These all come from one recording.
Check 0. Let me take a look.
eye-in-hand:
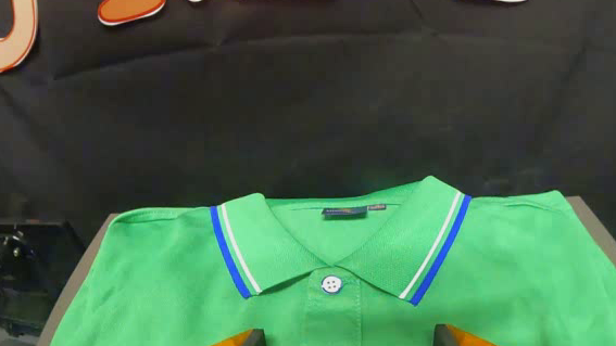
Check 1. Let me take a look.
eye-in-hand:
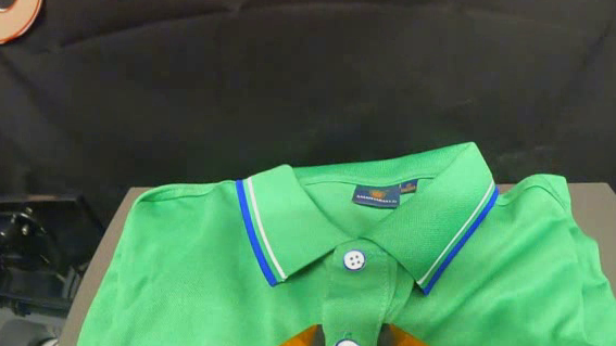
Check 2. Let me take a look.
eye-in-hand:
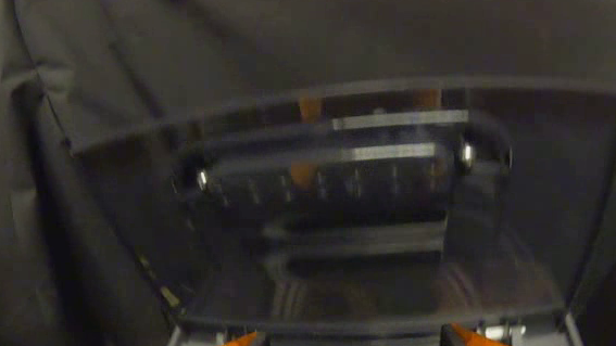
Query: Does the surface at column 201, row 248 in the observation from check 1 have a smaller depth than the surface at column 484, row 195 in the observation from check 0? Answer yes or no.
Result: yes
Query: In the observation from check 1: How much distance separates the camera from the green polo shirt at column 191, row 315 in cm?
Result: 14.4 centimeters
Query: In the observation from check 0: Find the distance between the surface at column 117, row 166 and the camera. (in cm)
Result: 64.3 centimeters
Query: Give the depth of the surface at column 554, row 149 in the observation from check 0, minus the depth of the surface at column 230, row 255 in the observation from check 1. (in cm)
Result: 41.2 centimeters
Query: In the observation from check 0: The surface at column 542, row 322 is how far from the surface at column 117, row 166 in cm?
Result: 73.1 centimeters
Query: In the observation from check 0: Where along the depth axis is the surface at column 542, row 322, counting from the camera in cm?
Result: 12.0 centimeters
